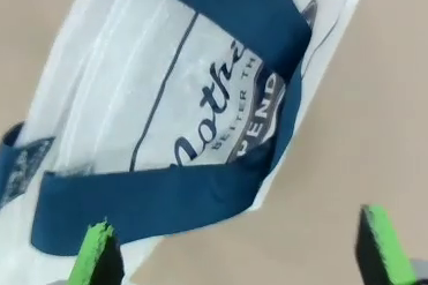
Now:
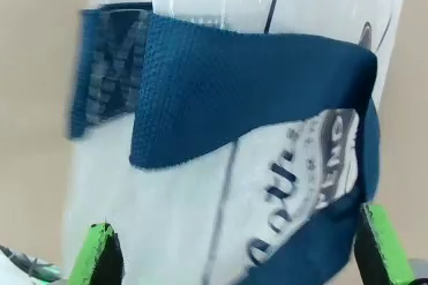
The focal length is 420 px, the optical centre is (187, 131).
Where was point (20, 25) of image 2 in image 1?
out of view
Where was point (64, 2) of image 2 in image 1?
out of view
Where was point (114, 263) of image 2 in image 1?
on the gripper
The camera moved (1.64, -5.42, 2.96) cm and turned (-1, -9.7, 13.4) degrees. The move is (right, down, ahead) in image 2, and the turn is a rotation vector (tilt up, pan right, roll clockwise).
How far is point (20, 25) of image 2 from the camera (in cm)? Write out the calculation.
Match in image 1: out of view, so can't triangulate
Depth by eye ≈ 41.9 cm
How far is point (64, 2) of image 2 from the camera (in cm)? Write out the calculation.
Match in image 1: out of view, so can't triangulate
Depth by eye ≈ 39.6 cm
